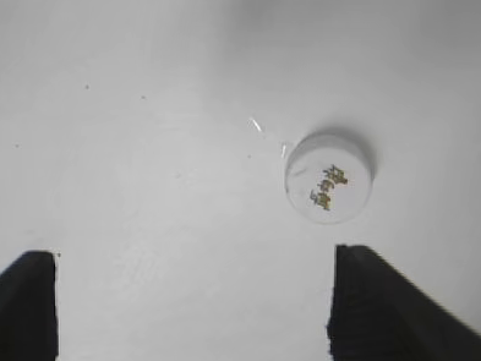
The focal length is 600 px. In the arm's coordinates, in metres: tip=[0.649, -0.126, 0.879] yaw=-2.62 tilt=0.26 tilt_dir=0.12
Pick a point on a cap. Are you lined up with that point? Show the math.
Cap: pixel (329, 180)
Spot straight below the gripper: (257, 149)
Error right in the picture ≈ 0.025 m
Error up in the picture ≈ -0.006 m
Picture right, in the arm's axes = (cos(yaw), sin(yaw)) = (cos(-2.62), sin(-2.62)) = (-0.867, -0.498)
Picture up, in the arm's axes = (-sin(yaw), cos(yaw)) = (0.498, -0.867)
Move = error right * picture right + error up * picture up = 0.025 * (-0.867, -0.498) + (-0.006) * (0.498, -0.867) = (-0.025, -0.007) m
Goal = tip + move = (0.649, -0.126) + (-0.025, -0.007) = (0.624, -0.133) m
Distance to move = sqrt((-0.025)^2 + (-0.007)^2) = 0.026 m
Lined up (within 0.02 m)? 0.026 >= 0.02, so no
